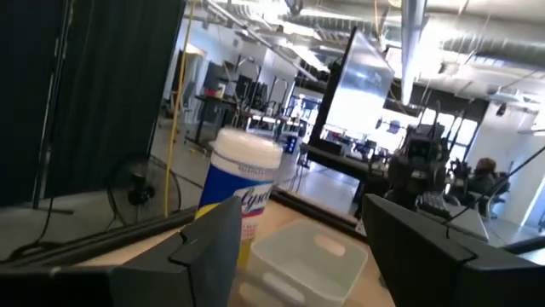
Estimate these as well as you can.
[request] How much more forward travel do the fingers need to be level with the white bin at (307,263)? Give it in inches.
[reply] 12.6 in more.
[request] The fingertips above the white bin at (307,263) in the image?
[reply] Yes.
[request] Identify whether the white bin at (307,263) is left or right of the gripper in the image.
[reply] right
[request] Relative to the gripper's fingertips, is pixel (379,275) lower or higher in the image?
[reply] Pixel (379,275) is lower in the image.
